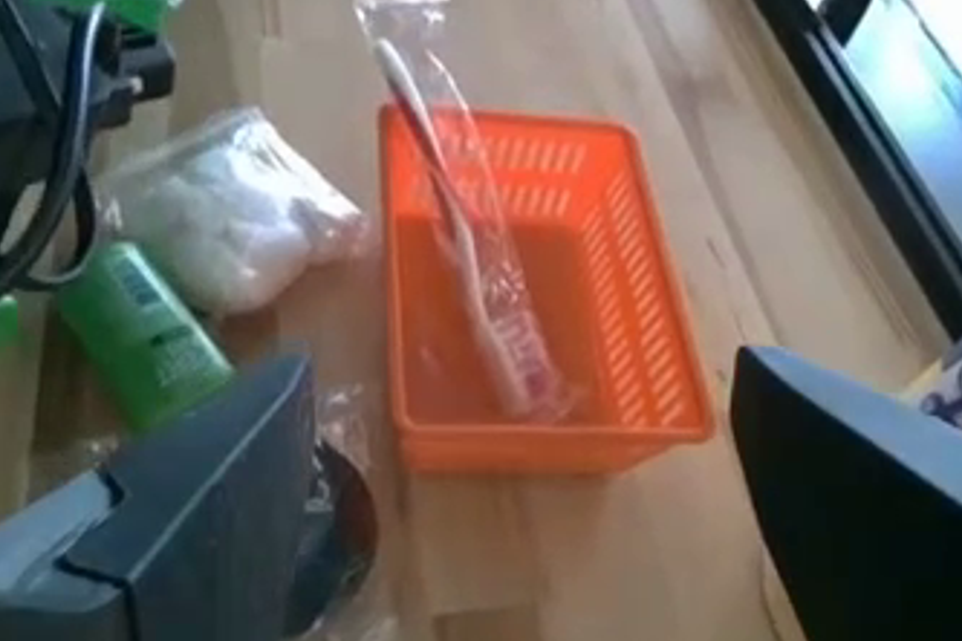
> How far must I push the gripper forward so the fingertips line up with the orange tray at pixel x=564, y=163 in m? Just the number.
0.302
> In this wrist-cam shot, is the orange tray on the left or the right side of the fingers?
right
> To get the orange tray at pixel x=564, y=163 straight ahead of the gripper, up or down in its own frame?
down
